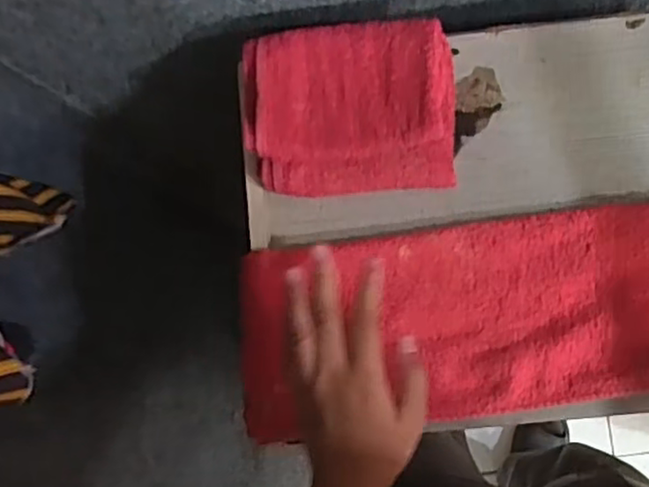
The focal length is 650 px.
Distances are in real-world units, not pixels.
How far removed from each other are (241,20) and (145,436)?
0.463 meters

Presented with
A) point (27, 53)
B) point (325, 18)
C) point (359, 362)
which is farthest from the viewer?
point (27, 53)

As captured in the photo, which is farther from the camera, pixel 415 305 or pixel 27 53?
pixel 27 53

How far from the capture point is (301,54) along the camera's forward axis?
1.630 feet

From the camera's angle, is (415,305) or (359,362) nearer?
(359,362)

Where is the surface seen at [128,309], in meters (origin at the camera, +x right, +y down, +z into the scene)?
(-0.197, 0.075, 0.762)

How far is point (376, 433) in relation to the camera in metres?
0.404

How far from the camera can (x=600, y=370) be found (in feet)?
1.400

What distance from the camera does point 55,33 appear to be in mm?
570

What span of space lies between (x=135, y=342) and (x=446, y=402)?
423mm

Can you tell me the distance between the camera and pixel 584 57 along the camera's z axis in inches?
18.64

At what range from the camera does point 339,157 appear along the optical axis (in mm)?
481

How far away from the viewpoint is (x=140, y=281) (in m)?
0.786

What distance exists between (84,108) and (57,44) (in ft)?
0.337

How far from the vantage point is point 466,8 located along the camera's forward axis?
1.775 feet

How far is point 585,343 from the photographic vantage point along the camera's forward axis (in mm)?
431

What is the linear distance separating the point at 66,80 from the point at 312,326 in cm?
35.7

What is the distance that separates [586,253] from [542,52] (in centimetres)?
15.9

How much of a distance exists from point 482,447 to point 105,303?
33.17 inches

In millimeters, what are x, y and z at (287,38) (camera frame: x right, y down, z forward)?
(-20, -144, 503)

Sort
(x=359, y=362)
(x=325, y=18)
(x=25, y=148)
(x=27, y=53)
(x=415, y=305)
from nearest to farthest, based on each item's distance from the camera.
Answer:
(x=359, y=362)
(x=415, y=305)
(x=325, y=18)
(x=27, y=53)
(x=25, y=148)

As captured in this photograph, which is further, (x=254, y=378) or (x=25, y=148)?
(x=25, y=148)

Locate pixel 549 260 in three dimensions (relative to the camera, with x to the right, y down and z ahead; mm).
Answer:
(163, 12, 449)
